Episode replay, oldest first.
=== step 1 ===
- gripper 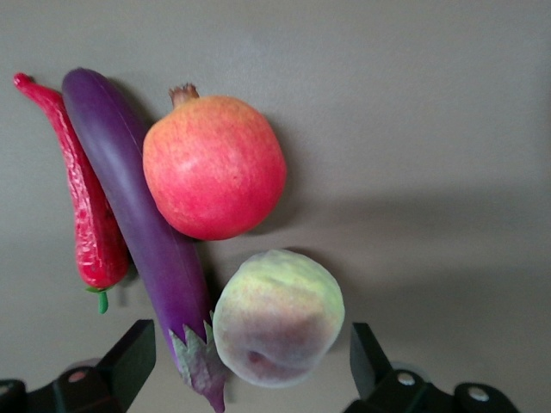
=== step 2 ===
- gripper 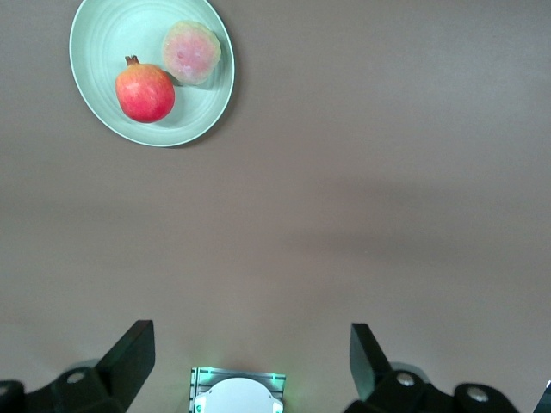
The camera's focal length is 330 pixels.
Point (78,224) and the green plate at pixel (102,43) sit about twenty-nine centimetres from each other.
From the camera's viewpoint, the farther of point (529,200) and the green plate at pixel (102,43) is point (529,200).
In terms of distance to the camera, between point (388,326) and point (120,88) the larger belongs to point (388,326).
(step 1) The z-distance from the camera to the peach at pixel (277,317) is seventeen centimetres.
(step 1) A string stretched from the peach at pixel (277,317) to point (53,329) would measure twenty-one centimetres.
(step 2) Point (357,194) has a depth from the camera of fifty-five centimetres.
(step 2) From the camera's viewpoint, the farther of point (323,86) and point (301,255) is point (301,255).
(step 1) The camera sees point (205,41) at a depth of twenty-two centimetres.
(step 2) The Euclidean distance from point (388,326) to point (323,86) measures forty-six centimetres.
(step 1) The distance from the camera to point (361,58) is twenty centimetres.
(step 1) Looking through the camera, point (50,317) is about twenty-seven centimetres away.
